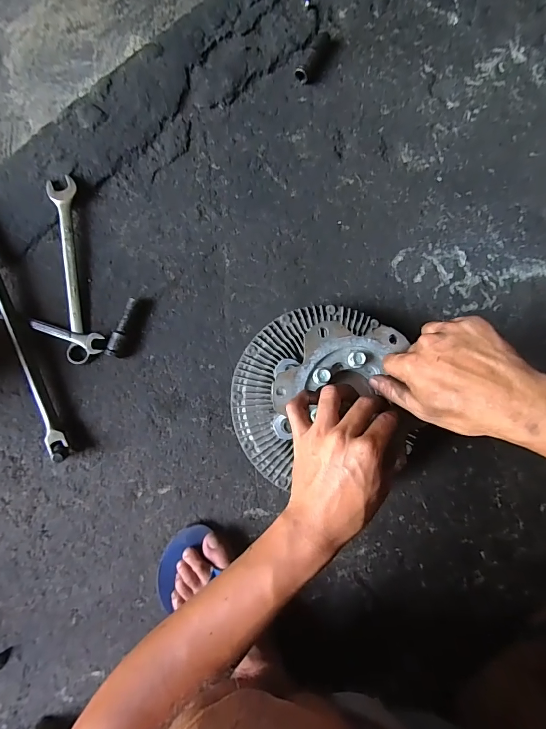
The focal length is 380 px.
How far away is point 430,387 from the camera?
1.000 ft

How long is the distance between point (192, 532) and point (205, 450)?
101 mm

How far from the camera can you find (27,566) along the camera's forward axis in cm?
47.1

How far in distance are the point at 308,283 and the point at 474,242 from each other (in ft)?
0.863

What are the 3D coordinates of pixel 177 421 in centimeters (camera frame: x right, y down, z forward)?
(-12.7, 7.6, 50.6)

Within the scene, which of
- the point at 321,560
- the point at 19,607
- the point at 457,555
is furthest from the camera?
the point at 457,555

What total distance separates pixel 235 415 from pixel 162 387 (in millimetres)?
114

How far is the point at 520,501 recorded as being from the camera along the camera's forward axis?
0.536 m

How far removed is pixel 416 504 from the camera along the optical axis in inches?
20.49

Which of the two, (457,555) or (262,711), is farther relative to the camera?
(457,555)

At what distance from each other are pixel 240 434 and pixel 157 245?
284 mm

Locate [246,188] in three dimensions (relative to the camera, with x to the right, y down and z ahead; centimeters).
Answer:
(-3.8, -25.2, 54.5)

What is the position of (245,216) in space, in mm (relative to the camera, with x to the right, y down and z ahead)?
(-39, -211, 541)

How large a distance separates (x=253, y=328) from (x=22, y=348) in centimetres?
29.5

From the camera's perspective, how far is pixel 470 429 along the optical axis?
0.300 meters

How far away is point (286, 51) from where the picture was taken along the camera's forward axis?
0.563 meters

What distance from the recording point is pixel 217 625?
0.286 m

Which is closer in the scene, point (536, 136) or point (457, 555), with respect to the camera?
point (457, 555)

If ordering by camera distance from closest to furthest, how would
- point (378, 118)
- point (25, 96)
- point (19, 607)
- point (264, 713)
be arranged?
1. point (264, 713)
2. point (19, 607)
3. point (378, 118)
4. point (25, 96)

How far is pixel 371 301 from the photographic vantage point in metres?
0.544

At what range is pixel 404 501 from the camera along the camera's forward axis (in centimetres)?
52.0

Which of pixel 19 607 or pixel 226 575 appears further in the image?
pixel 19 607

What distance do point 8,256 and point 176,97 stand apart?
31.8 centimetres
